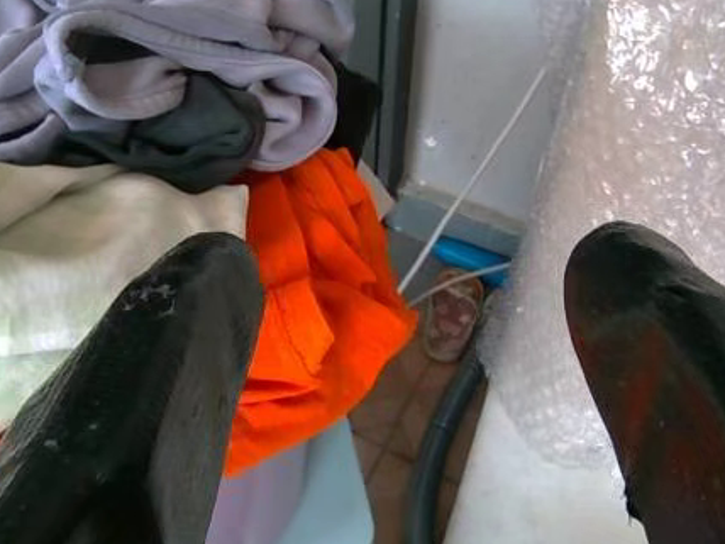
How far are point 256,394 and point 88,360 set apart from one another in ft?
0.780

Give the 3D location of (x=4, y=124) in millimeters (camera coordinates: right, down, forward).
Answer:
(-152, -63, 295)

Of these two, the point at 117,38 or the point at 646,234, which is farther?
the point at 117,38

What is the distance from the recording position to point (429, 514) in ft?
2.887

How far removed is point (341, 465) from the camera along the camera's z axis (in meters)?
0.637

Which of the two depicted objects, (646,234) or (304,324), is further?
(304,324)

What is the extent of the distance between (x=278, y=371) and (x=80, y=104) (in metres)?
0.135

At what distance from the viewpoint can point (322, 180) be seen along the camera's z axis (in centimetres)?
36.3

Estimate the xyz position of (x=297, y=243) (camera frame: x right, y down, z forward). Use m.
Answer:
(-0.031, -0.014, 0.334)

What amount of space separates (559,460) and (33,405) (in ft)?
1.283

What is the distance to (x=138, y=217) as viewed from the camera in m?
0.267

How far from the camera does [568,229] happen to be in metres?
0.344

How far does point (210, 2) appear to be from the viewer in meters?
0.318

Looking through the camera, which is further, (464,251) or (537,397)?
(464,251)

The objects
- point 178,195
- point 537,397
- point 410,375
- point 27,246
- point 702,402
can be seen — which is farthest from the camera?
point 410,375

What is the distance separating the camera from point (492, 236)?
3.577ft

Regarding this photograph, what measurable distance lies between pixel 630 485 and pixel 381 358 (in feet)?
0.872

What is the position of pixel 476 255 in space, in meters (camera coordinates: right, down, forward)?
(0.182, -0.028, 1.102)

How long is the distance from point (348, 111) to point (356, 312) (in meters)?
0.124

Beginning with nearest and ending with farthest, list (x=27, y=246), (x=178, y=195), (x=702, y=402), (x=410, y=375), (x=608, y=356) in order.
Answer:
(x=702, y=402)
(x=608, y=356)
(x=27, y=246)
(x=178, y=195)
(x=410, y=375)

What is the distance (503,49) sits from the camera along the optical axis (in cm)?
91.4

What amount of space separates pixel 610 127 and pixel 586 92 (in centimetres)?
2.0

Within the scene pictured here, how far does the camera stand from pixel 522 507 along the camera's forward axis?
0.609 meters
